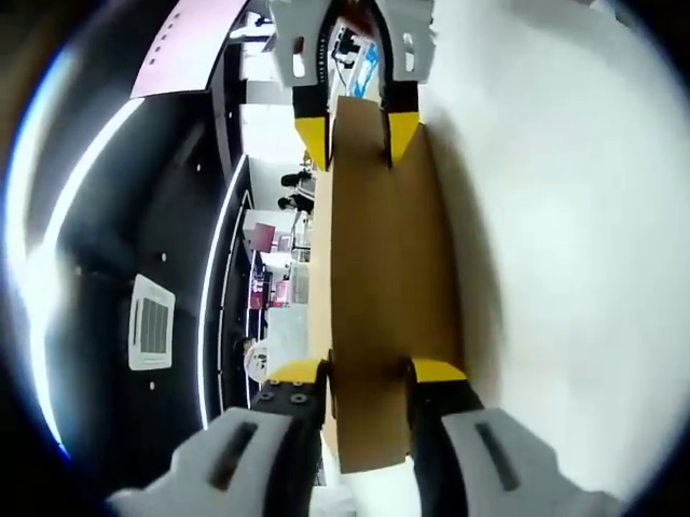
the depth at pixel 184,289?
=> 277.1 centimeters
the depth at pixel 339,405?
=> 10.6 centimeters
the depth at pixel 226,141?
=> 353.6 centimeters
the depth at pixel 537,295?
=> 9.0 centimeters
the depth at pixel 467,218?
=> 14.9 centimeters
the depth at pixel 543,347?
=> 8.0 centimeters
